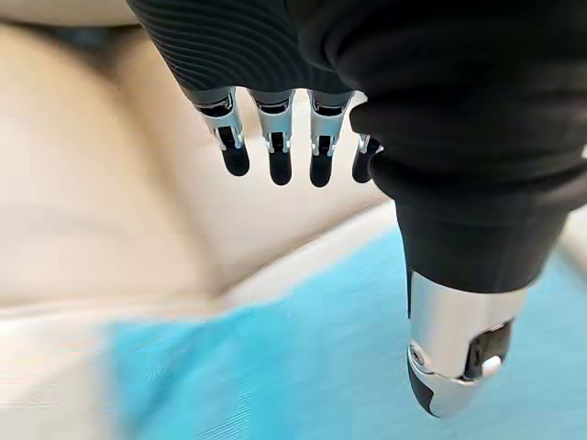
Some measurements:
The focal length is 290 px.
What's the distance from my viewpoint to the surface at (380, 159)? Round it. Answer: 6 cm
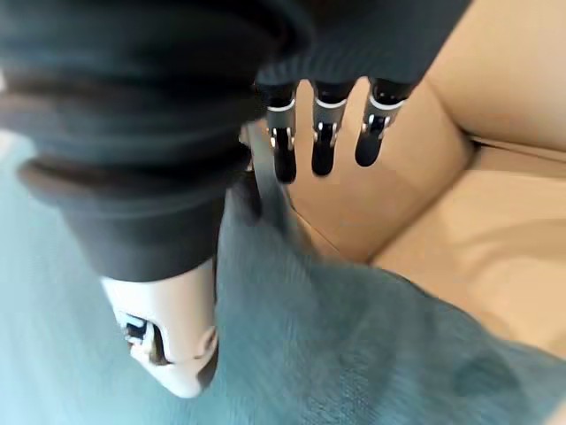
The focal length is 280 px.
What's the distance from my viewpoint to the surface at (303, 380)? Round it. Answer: 13 cm
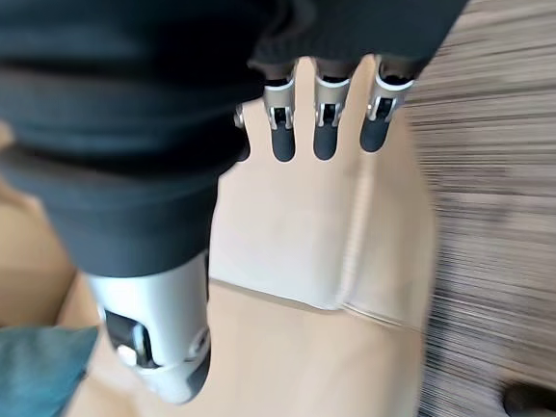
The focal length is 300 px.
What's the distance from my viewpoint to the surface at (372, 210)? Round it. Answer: 25 cm
